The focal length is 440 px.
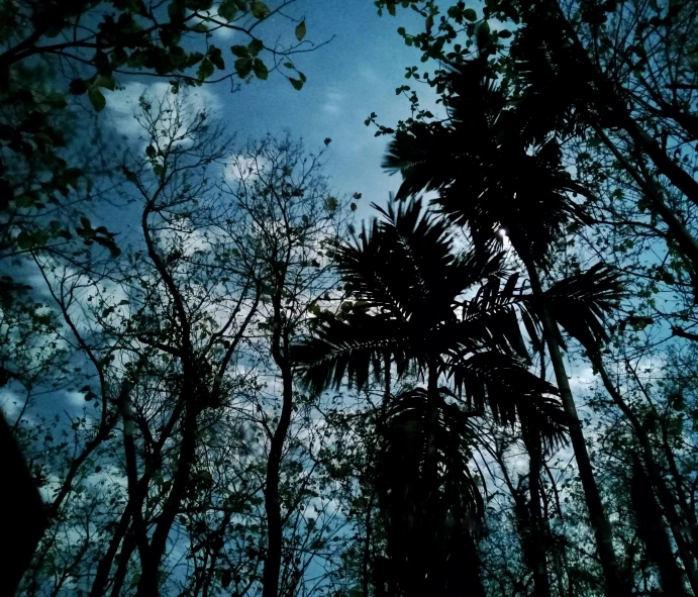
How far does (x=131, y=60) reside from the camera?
9.07ft

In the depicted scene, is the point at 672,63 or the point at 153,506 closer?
the point at 672,63

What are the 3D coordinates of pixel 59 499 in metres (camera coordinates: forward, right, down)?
(8.92, -5.87, 4.07)

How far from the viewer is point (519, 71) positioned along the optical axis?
21.1ft

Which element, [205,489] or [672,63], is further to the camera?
[205,489]

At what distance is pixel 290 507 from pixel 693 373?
7607 millimetres

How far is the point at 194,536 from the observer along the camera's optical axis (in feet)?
22.9

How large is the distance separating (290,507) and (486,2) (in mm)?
9243

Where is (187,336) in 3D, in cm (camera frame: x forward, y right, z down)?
(790, -290, 69)

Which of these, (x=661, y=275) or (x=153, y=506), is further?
(x=153, y=506)

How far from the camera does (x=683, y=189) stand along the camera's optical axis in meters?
3.86

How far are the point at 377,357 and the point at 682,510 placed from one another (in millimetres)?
9116

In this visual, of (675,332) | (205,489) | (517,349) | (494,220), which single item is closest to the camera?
(675,332)

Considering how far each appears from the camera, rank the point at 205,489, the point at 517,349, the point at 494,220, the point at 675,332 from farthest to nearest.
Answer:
the point at 205,489, the point at 494,220, the point at 517,349, the point at 675,332

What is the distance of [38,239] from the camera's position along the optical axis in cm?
264

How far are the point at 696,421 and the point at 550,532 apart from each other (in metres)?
3.22

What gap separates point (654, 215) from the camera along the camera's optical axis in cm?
615

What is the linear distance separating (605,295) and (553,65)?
363 centimetres

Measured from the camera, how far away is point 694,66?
14.5 feet

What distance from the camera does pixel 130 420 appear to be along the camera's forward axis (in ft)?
24.5

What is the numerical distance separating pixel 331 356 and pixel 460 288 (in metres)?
1.72

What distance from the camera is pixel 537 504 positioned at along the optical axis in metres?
7.45

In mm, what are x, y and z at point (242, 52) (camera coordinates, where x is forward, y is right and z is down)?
(2912, -701, -1628)
